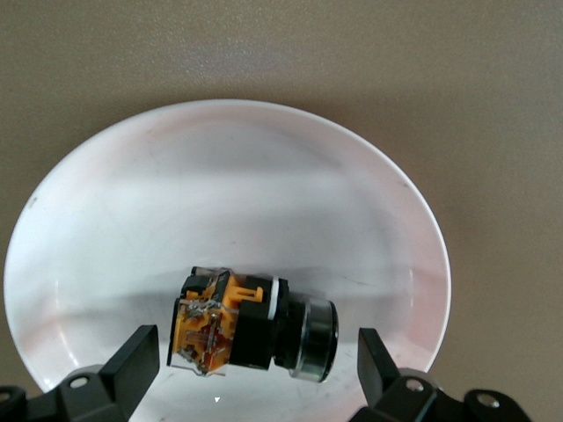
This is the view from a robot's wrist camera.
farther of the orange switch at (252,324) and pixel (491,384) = pixel (491,384)
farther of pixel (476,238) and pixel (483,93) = pixel (476,238)
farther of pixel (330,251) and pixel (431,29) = pixel (330,251)
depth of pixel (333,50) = 0.13 m
